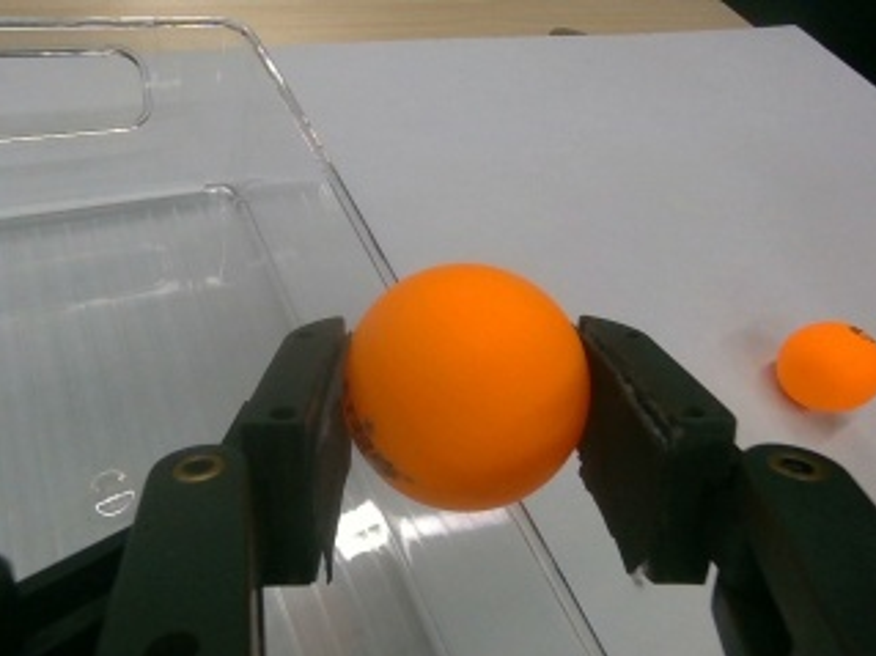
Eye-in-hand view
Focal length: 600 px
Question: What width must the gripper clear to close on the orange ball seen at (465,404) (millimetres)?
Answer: It measures about 33 millimetres.

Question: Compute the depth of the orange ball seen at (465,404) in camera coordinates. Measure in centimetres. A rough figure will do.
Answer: Its depth is about 7 centimetres.

